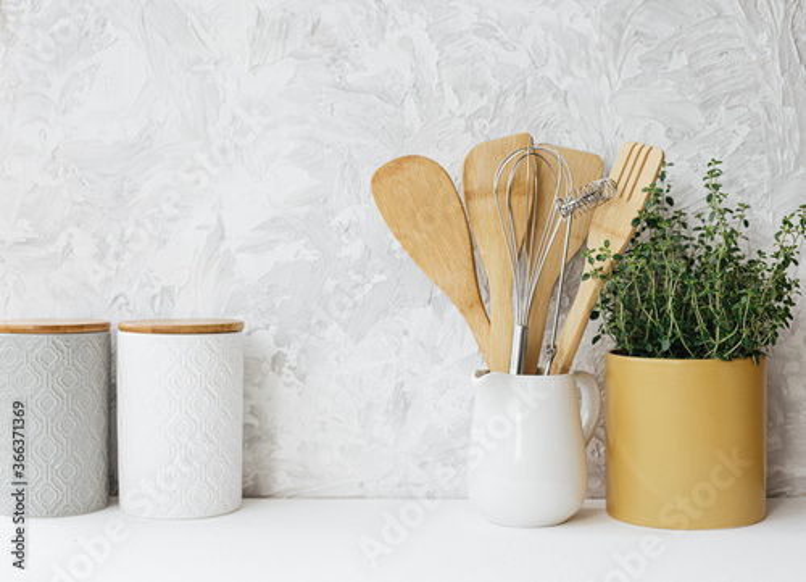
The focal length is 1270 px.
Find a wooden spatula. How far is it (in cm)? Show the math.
Pixel: (494, 234)
Edges: (492, 141), (500, 371)
Span in pixels = sqrt((500 - 492)^2 + (371 - 141)^2) = 230 px
Physical span: about 18.9 cm
Depth = focal length * physical span / span in pixels = 1270 * 18.9 / 230 = 104.4 cm
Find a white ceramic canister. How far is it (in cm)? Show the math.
Pixel: (179, 418)
Edges: (178, 518), (181, 320)
Span in pixels = sqrt((181 - 178)^2 + (518 - 320)^2) = 198 px
Physical span: about 15.6 cm
Depth = focal length * physical span / span in pixels = 1270 * 15.6 / 198 = 100.1 cm
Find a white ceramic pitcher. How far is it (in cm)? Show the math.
Pixel: (531, 447)
Edges: (515, 526), (545, 376)
Span in pixels = sqrt((545 - 515)^2 + (526 - 376)^2) = 153 px
Physical span: about 11.8 cm
Depth = focal length * physical span / span in pixels = 1270 * 11.8 / 153 = 97.9 cm
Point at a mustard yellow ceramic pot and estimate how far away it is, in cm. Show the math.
Pixel: (685, 440)
Edges: (658, 360), (714, 527)
Span in pixels = sqrt((714 - 658)^2 + (527 - 360)^2) = 176 px
Physical span: about 13.6 cm
Depth = focal length * physical span / span in pixels = 1270 * 13.6 / 176 = 98.1 cm
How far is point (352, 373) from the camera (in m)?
1.067
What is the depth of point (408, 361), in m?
1.067
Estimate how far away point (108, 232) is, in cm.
106.5
